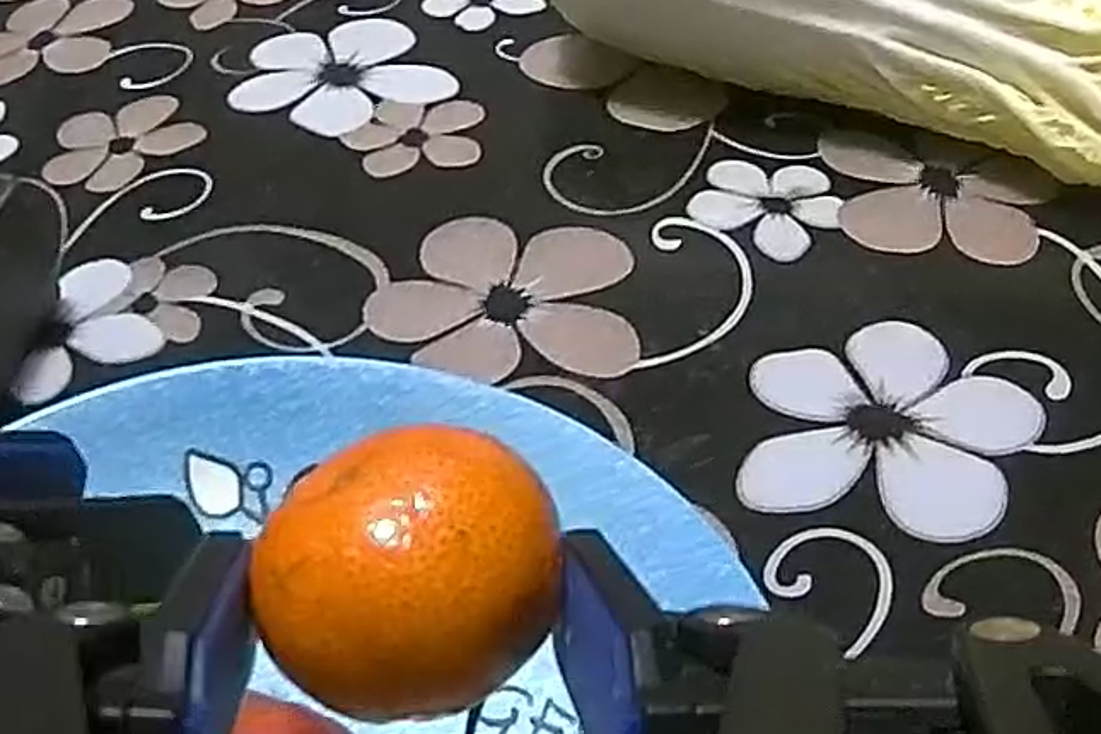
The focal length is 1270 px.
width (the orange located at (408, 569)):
3.4 centimetres
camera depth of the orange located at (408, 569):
12.4 centimetres
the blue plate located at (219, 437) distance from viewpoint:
27.8 centimetres
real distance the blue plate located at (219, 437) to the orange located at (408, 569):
16.0 centimetres
